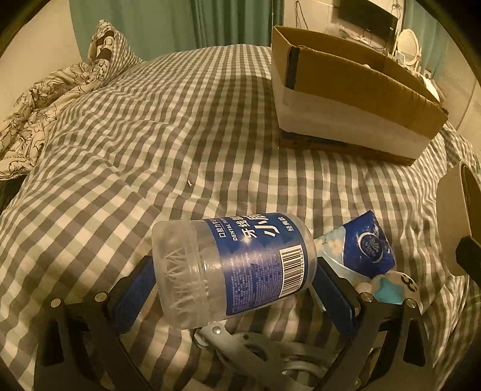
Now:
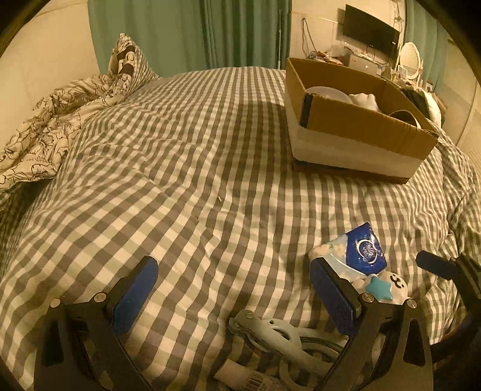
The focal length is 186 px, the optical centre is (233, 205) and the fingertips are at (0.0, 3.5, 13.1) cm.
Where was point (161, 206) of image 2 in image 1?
[115, 196]
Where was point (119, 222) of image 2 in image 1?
[65, 218]
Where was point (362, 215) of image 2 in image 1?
[364, 202]
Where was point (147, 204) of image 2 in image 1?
[98, 195]
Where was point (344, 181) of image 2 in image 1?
[342, 160]
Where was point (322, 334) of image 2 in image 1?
[310, 350]
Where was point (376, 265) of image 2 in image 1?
[381, 265]
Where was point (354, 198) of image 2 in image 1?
[353, 181]
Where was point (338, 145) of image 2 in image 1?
[334, 113]
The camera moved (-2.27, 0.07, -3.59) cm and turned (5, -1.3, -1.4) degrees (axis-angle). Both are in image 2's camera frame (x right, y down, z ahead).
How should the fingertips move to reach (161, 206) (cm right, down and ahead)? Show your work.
Match in image 1: (115, 196)
Lens distortion: too large to triangulate
Depth by eye ≈ 15.8 cm
Right of the camera ≈ -6.5 cm
Down from the camera ≈ 0.0 cm
From the fingertips = (right, down, depth) - fingertips = (-6.5, 0.0, 15.8) - (0.0, 3.5, 13.1) = (-6.5, -3.5, 2.7) cm
Between the fingers? no
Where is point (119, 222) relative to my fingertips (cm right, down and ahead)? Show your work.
Match in image 1: (65, 218)
Lens distortion: too large to triangulate
Depth by eye ≈ 12.2 cm
Right of the camera ≈ -8.7 cm
Down from the camera ≈ 1.2 cm
From the fingertips = (right, down, depth) - fingertips = (-8.7, 1.2, 12.2) - (0.0, 3.5, 13.1) = (-8.7, -2.3, -0.9) cm
Between the fingers? no
